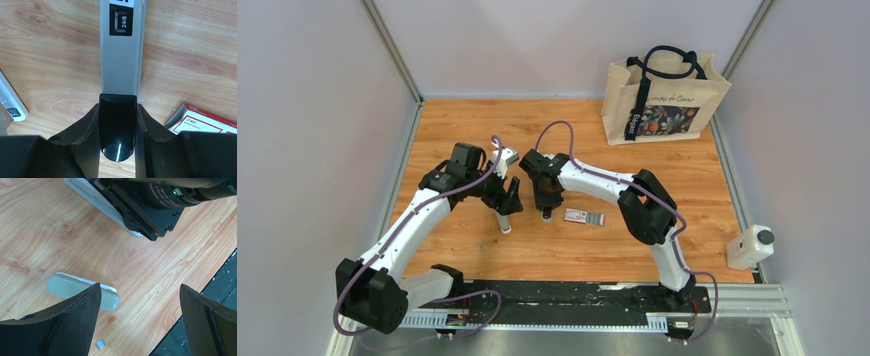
Question: What's the distance from the claw tips to the pale grey bar near (68, 287)?
[A] 0.384 m
[B] 0.265 m
[C] 0.126 m
[D] 0.182 m
Answer: C

